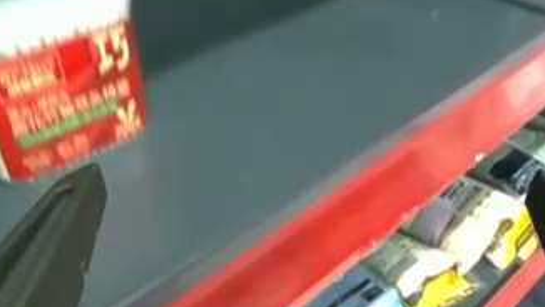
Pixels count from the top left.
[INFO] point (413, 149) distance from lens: 29.8 centimeters.
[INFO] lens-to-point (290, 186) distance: 25.8 centimeters.
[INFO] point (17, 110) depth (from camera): 24.6 centimeters.
